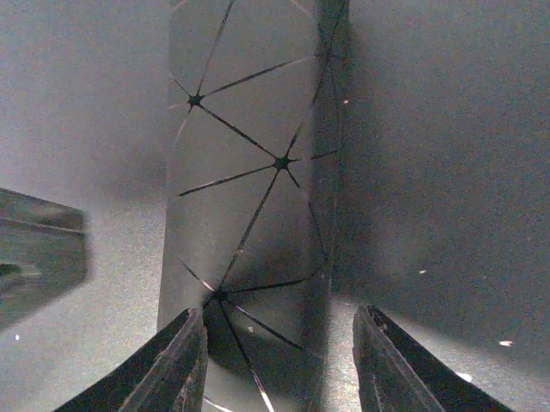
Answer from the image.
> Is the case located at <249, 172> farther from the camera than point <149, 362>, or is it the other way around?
The case located at <249, 172>.
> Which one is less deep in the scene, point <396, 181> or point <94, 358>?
Point <396, 181> is closest.
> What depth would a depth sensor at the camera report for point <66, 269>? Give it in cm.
Somewhere near 10 centimetres.
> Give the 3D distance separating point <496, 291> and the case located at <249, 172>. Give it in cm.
Estimated: 8 centimetres.
